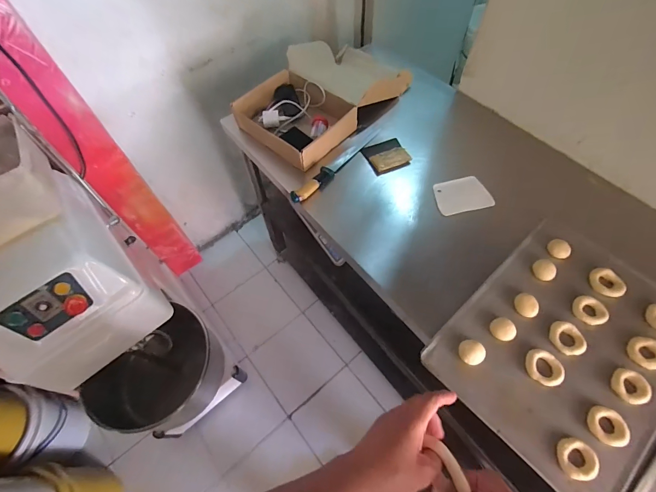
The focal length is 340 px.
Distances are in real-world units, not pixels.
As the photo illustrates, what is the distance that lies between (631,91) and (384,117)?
568 mm

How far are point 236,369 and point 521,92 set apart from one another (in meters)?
1.32

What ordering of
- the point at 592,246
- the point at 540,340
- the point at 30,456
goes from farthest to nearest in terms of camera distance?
the point at 30,456
the point at 592,246
the point at 540,340

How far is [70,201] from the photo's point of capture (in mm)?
865

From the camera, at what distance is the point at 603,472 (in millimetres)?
503

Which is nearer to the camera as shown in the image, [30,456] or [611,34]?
[611,34]

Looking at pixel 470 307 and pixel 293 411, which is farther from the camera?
pixel 293 411

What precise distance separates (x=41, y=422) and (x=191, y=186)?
0.97 metres

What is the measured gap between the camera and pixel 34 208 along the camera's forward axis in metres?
0.75

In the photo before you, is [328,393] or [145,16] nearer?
[145,16]

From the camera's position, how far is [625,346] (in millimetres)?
607

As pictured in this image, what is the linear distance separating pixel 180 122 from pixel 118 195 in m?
0.34

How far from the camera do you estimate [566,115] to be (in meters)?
0.92

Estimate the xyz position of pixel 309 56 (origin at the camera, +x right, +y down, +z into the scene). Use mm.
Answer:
(-54, -556, 989)

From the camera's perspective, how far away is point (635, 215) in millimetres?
752

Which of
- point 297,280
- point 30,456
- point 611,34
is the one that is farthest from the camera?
point 297,280

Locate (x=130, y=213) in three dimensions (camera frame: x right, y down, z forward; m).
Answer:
(-0.738, -0.122, 1.258)

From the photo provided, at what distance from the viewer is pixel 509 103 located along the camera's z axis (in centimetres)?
105.7

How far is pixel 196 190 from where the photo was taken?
4.939 ft

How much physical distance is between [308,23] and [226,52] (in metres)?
0.34

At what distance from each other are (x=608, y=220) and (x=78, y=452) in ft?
5.80

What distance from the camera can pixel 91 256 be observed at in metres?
0.72

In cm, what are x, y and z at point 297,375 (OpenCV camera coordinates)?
(-12.7, 53.0, 138.1)
